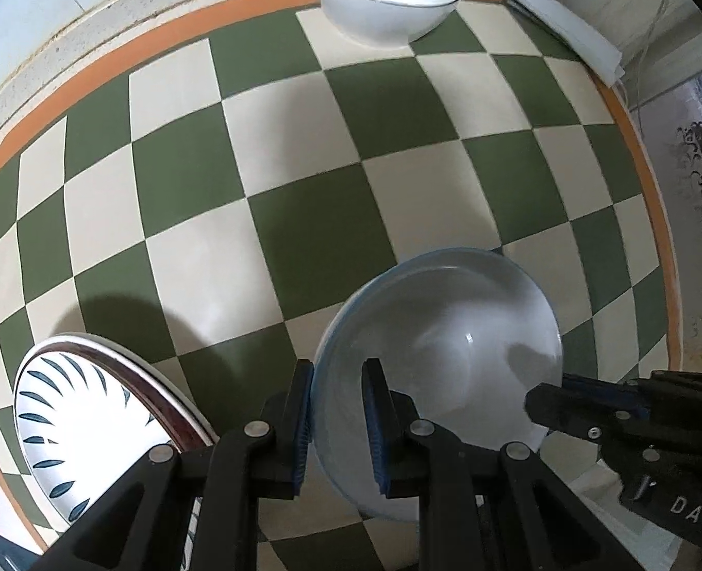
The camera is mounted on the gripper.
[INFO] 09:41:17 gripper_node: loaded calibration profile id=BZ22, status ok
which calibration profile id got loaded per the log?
The loaded calibration profile id is BZ22.
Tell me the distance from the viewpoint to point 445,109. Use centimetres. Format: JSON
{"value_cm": 19.5}
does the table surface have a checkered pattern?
Yes, it's checkered.
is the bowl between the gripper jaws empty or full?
The bowl at the gripper looks empty.
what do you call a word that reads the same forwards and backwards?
A word that reads the same both ways is called a palindrome.
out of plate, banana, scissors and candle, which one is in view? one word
Plate
